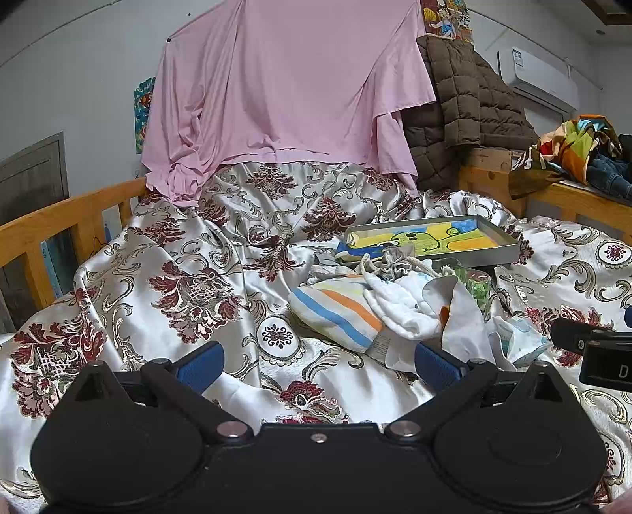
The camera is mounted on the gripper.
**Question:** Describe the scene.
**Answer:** A black gripper with blue pads faces a bed covered by a shiny white spread with dark red floral patterns. A pile of cloths, including a striped one, lies in the middle beside a tray-like item with a colorful cartoon picture. Behind them hang a pink sheet and a dark quilted item, with an air conditioner on the wall.

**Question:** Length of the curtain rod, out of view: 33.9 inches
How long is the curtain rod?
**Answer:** 33.9 inches

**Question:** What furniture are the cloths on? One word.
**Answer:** Bed

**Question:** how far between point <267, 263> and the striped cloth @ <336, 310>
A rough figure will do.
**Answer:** 10 in

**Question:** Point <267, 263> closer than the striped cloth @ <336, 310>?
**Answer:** No

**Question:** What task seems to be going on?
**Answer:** Probably tidying or picking up cloths

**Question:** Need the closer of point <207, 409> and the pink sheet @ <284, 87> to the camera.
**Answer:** Point <207, 409>

